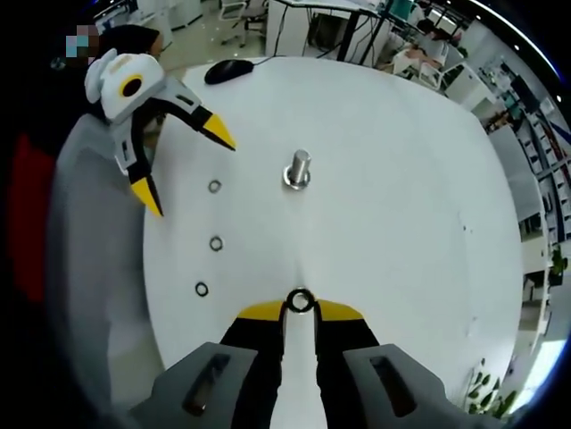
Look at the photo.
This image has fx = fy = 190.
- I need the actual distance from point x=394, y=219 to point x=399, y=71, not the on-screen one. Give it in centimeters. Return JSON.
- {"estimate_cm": 189.8}
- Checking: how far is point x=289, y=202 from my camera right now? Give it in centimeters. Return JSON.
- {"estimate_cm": 25.2}
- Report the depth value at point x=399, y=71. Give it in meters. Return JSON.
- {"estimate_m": 1.188}
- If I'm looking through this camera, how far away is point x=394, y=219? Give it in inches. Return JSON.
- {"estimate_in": 10.4}
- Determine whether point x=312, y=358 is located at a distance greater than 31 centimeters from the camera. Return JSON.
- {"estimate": false}
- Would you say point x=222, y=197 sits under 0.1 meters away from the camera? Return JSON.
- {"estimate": false}
